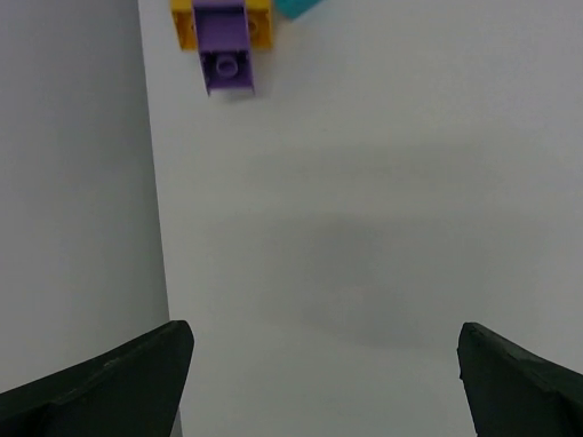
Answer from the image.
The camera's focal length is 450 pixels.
In gripper-forward terms, how far away is the purple lego at column 229, row 57 from the tips?

7.9 in forward.

How far sideways must you move the gripper to be aligned with the purple lego at column 229, row 57?

It's 2.5 in to the left.

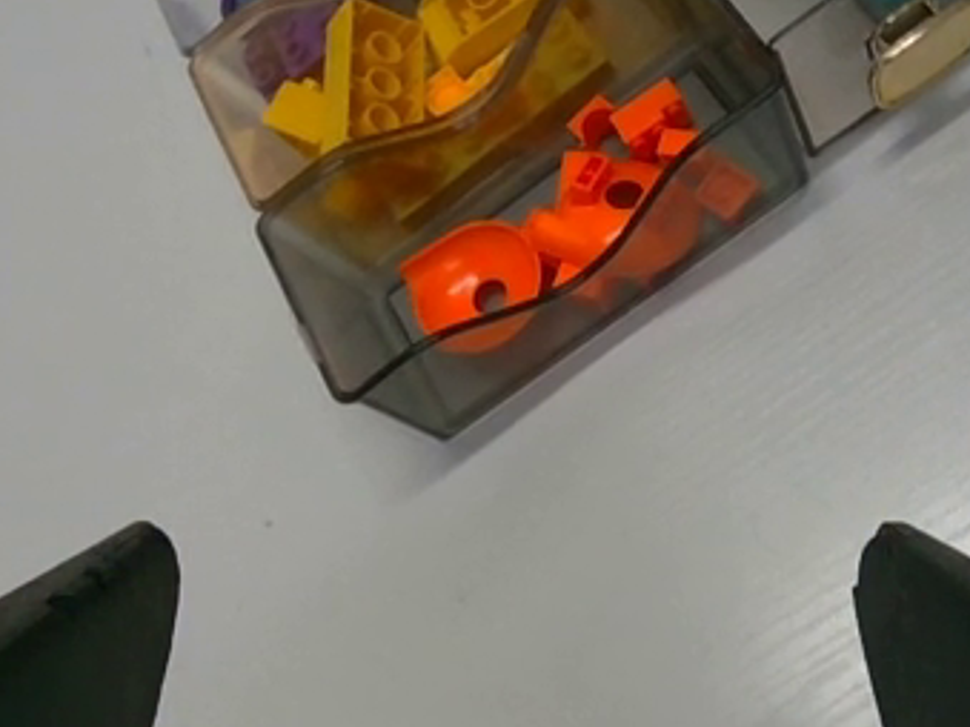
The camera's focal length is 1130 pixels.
In gripper-forward terms, how far away is the bins at column 350, row 339 from the tips?

6.7 in forward.

How far sideways must you move the gripper to be aligned with the bins at column 350, row 339?

It's 2.1 in to the left.

